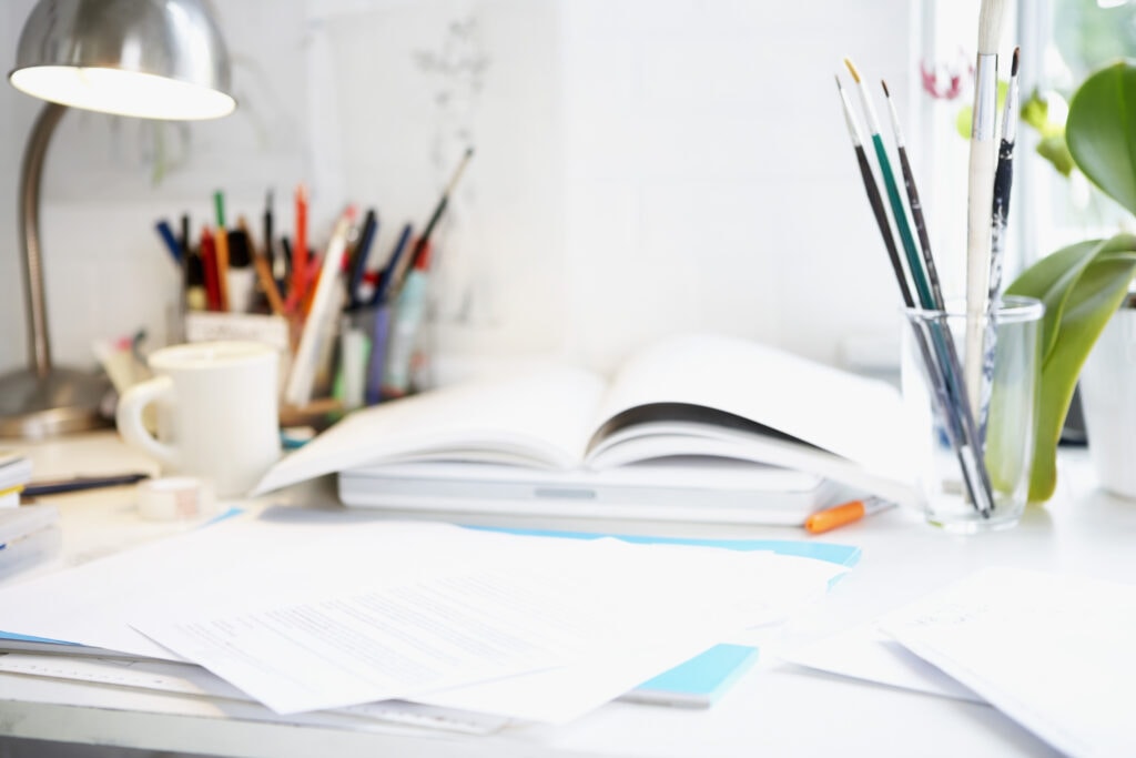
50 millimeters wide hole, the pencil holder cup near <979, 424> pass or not no
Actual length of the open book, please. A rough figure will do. about 347 millimeters
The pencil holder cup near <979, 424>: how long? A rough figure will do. about 115 millimeters
